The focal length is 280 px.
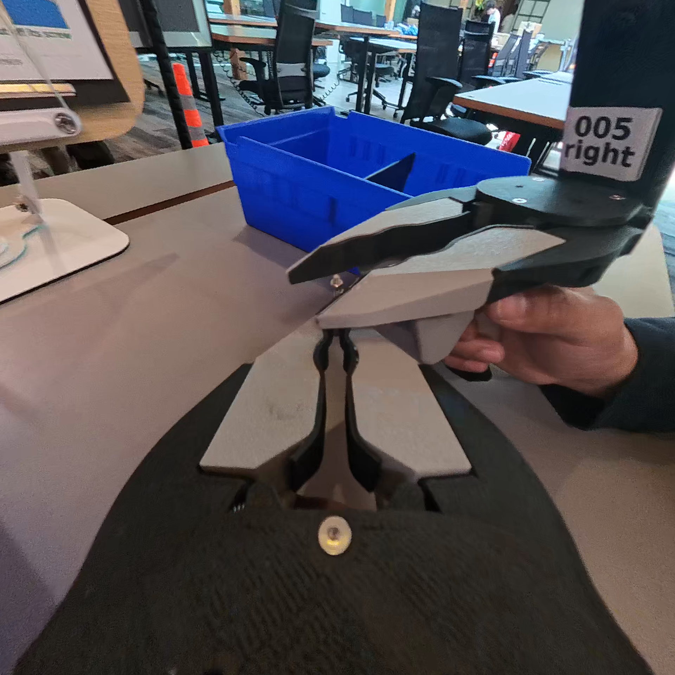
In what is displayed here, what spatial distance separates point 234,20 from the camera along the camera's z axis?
11.223 ft

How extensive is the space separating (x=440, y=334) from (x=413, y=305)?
0.119 ft

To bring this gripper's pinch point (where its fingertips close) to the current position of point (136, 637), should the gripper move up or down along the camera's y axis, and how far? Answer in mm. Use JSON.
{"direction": "down", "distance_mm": 56}

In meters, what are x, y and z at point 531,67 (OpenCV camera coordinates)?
(3.091, -4.302, 4.515)

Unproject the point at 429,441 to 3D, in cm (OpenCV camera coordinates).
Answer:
(2.3, 2.6, 7.1)

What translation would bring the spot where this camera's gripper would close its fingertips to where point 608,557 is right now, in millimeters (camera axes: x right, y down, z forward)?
(156, 141, 10)

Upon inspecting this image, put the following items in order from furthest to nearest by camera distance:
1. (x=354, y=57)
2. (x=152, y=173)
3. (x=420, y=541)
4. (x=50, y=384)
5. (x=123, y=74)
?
(x=354, y=57), (x=152, y=173), (x=123, y=74), (x=50, y=384), (x=420, y=541)

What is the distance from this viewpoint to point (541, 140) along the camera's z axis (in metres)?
1.30

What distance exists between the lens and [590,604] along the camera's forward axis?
0.04 meters

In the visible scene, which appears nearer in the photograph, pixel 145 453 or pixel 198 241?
pixel 145 453

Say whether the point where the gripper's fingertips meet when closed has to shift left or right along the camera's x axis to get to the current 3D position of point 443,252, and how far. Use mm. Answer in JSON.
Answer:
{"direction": "right", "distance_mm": 42}

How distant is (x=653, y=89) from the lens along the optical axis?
10.8 cm

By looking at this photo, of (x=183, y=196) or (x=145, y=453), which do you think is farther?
(x=183, y=196)

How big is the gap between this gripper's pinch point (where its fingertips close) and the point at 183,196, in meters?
0.38

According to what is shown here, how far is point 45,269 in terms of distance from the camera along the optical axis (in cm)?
26.7

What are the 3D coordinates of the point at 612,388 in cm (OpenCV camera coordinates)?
(18.4, 3.4, 19.0)

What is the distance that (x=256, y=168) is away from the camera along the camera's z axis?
0.952 feet

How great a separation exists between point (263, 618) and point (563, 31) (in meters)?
7.93

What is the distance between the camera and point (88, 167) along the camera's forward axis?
1.67 meters

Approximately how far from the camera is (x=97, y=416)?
0.19 metres

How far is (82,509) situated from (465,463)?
199mm

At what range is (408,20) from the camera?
499.7 cm

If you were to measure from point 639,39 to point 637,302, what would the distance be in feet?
1.13

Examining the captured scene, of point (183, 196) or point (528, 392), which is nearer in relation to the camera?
point (528, 392)

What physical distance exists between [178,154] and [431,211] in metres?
0.54

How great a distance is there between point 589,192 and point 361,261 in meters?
0.12

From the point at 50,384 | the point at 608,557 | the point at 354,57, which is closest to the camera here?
the point at 608,557
